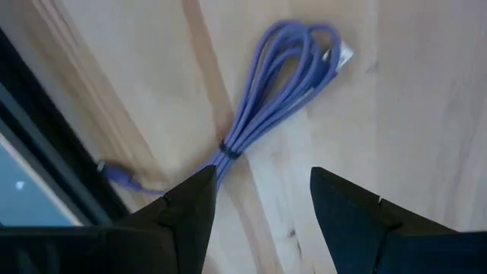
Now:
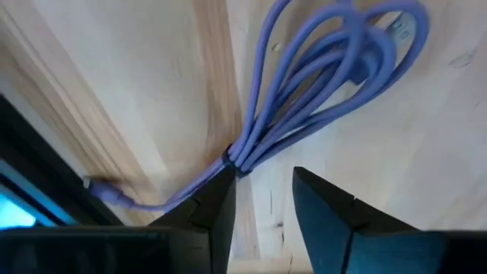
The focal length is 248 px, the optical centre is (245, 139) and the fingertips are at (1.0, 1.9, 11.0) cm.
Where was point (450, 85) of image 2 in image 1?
[374, 87]
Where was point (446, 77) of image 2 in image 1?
[368, 82]
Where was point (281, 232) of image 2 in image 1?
[296, 242]
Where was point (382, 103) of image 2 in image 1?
[331, 104]
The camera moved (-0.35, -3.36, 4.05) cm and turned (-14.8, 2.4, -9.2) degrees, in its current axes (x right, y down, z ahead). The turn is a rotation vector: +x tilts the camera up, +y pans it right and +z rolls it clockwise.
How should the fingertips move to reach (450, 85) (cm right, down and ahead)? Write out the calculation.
In image 1: (374, 87)
Lens distortion: small
With the camera's turn undone = (374, 87) rotated by (14.8, -2.4, 9.2) degrees = (383, 40)
Shift in x = 383 - 450 = -67 px
Pixels from centre = 383 - 245 = 138 px
Depth = (focal length * move right - pixels from centre * move ahead) / shift = (248 * (-0.35) - 138 * 4.05) / (-67) = (-86.8 - 558.9) / (-67) = -645.7 / (-67) = 9.6 cm
Right of the camera = (x - centre x) * depth / focal length = (450 - 245) * 9.6 / 248 = 7.9 cm
Down from the camera = (y - centre y) * depth / focal length = (85 - 139) * 9.6 / 248 = -2.1 cm
Offset = (right, down, depth) - fingertips = (7.9, -2.1, 9.6) - (1.0, 1.9, 11.0) = (6.9, -4.0, -1.4) cm
Between the fingers? no
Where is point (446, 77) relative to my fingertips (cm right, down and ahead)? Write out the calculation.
In image 1: (368, 82)
Lens distortion: small
With the camera's turn undone = (368, 82) rotated by (14.8, -2.4, 9.2) degrees = (379, 33)
Shift in x = 379 - 446 = -67 px
Pixels from centre = 379 - 245 = 134 px
Depth = (focal length * move right - pixels from centre * move ahead) / shift = (248 * (-0.35) - 134 * 4.05) / (-67) = (-86.8 - 542.7) / (-67) = -629.5 / (-67) = 9.4 cm
Right of the camera ~ 7.8 cm
Down from the camera ~ -2.4 cm
Offset = (right, down, depth) - fingertips = (7.8, -2.4, 9.4) - (1.0, 1.9, 11.0) = (6.8, -4.3, -1.6) cm
Between the fingers? no
